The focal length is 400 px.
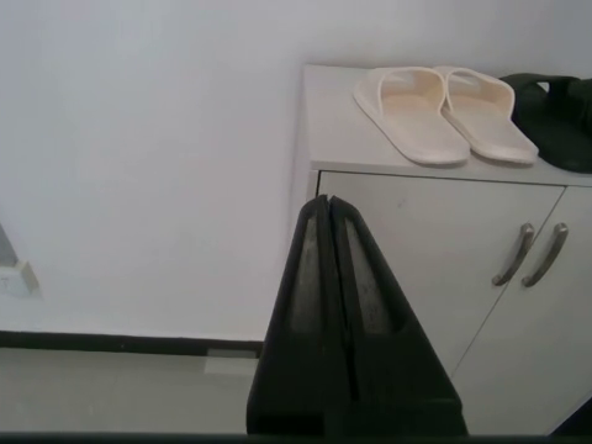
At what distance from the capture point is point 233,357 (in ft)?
2.640

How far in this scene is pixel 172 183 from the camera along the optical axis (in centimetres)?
56.3

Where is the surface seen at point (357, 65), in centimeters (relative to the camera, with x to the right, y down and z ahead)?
(7.3, -18.7, 48.1)

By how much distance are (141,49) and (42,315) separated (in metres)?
0.532

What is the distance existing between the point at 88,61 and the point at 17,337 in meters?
0.572

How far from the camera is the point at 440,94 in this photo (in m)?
0.357

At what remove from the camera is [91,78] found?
47.5 cm

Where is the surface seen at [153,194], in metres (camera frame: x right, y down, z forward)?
(-0.203, -0.040, 0.573)

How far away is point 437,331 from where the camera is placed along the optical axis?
43.2 cm

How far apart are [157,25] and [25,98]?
7.57 inches

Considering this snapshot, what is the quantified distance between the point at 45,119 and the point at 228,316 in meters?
0.429

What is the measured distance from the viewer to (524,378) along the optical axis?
1.654 feet

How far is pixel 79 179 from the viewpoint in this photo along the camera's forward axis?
554 millimetres

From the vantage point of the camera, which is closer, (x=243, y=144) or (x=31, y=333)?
(x=243, y=144)

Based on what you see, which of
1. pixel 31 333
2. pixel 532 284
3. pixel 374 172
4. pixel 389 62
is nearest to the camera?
pixel 374 172

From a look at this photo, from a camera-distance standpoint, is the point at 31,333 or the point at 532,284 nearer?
the point at 532,284

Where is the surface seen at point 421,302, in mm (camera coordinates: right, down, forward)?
(125, 80, 400)

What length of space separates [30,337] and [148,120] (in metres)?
0.526

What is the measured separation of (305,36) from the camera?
458mm

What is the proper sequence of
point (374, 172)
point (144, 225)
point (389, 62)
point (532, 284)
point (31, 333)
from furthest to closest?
point (31, 333) > point (144, 225) > point (389, 62) > point (532, 284) > point (374, 172)

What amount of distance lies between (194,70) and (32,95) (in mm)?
201

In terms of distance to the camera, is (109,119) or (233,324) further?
(233,324)

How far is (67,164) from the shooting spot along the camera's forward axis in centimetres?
54.1
